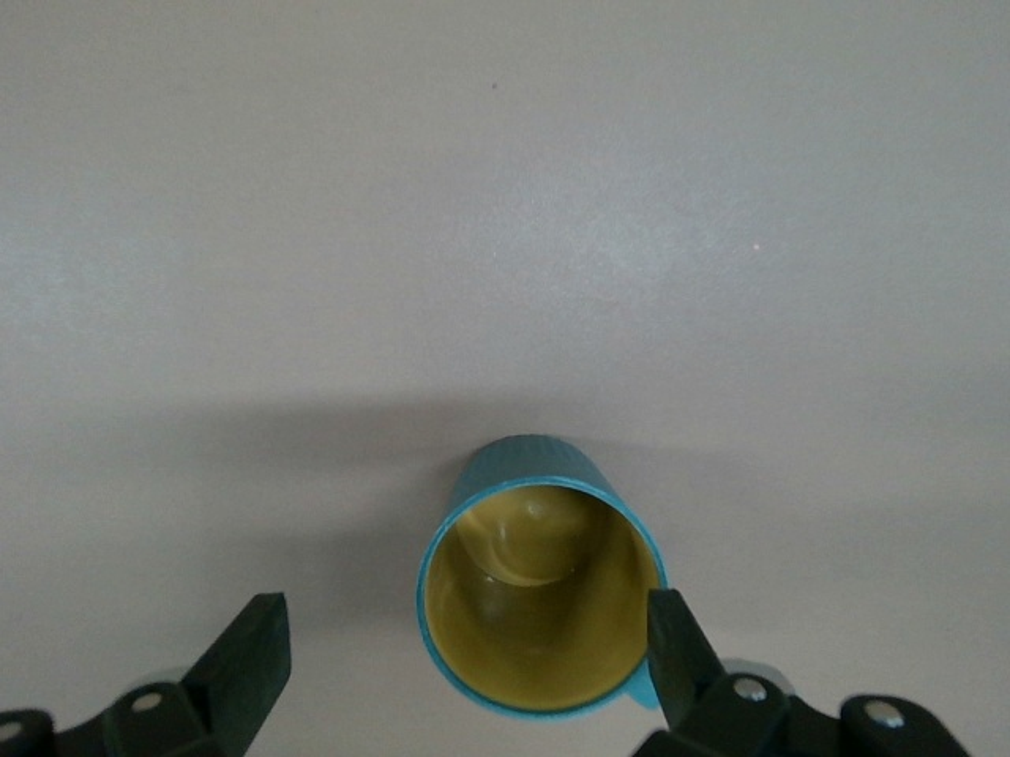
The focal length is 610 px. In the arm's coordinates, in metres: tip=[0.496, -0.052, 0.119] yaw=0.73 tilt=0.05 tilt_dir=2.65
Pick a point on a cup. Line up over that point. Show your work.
Cup: at (542, 568)
Going straight down, the gripper lands at: (487, 492)
Offset right in the picture ≈ 0.025 m
Offset up in the picture ≈ -0.038 m
Picture right, in the arm's axes = (cos(yaw), sin(yaw)) = (cos(0.73), sin(0.73)) = (0.745, 0.667)
Picture up, in the arm's axes = (-sin(yaw), cos(yaw)) = (-0.667, 0.745)
Move = offset right × picture right + offset up × picture up = 0.025 × (0.745, 0.667) + (-0.038) × (-0.667, 0.745) = (0.044, -0.012) m
Goal = tip + move = (0.496, -0.052) + (0.044, -0.012) = (0.540, -0.064) m
Distance to move = √(0.044² + (-0.012)²) = 0.046 m
Lined up before moving (within 0.02 m)? 0.046 ≥ 0.02, so no
